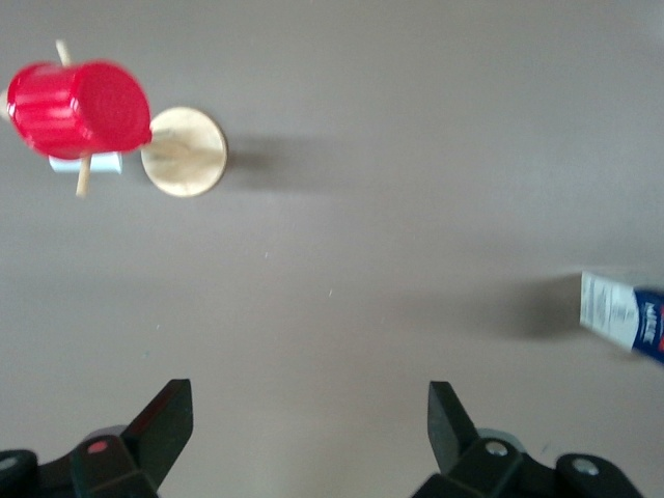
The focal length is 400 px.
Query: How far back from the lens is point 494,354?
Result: Around 58.3 cm.
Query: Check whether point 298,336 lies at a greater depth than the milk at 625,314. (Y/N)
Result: Y.
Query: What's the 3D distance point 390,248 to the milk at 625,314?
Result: Around 29.3 cm.
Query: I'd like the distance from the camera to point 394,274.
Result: Around 58.0 cm.
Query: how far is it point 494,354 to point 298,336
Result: Around 28.9 cm.
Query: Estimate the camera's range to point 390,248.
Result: Around 57.6 cm.
